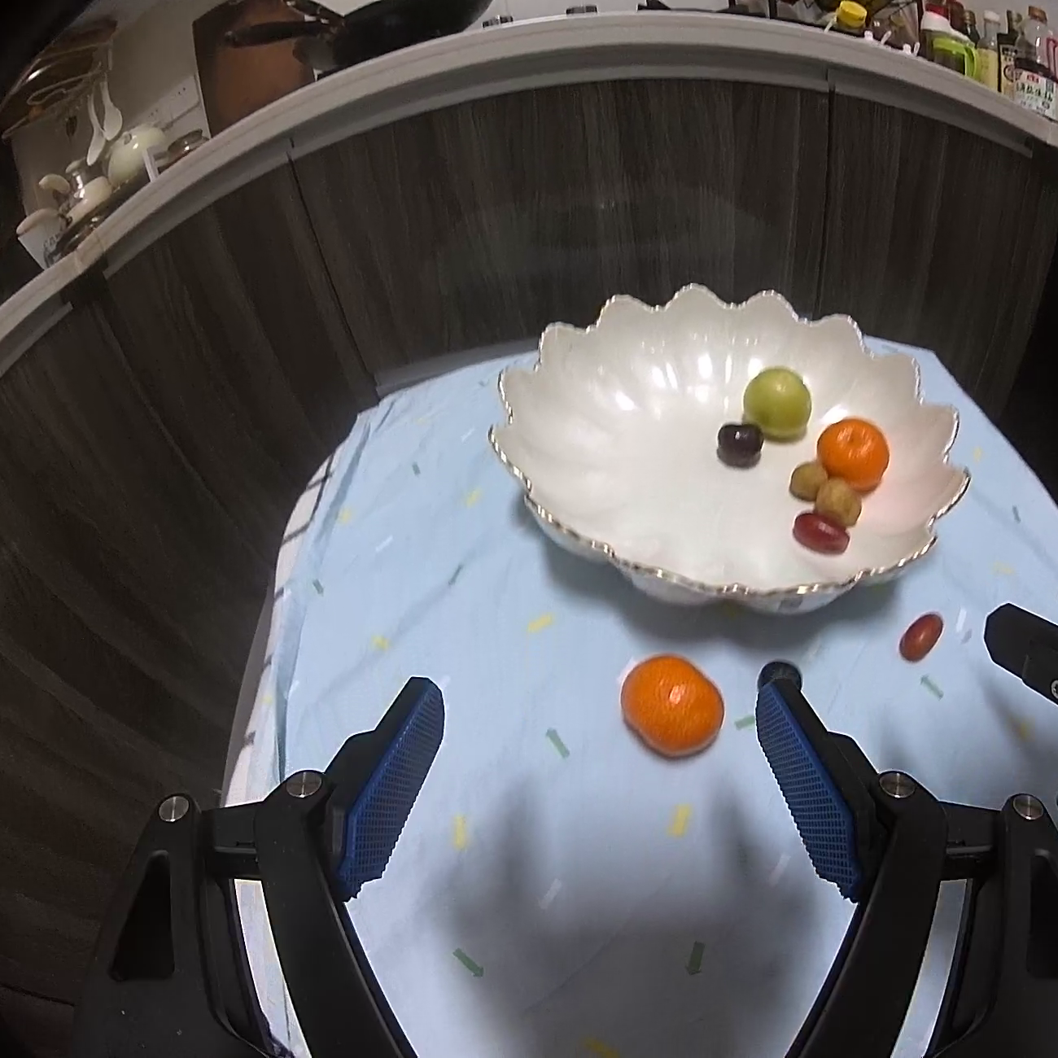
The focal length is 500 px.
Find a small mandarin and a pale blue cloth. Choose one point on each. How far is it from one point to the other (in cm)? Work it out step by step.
Small mandarin: at (671, 703), depth ~ 19.0 cm
Pale blue cloth: at (580, 876), depth ~ 17.9 cm
Gap across the image ~ 8.5 cm
Depth gap = 19.0 - 17.9 = 1.1 cm
Distance = sqrt(gap across the image**2 + depth gap**2) = sqrt(8.5**2 + 1.1**2) = 8.6 cm
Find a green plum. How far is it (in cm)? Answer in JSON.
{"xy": [779, 405], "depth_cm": 30.6}
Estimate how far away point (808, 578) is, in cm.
25.0
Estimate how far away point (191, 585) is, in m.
0.605
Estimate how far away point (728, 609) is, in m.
0.257
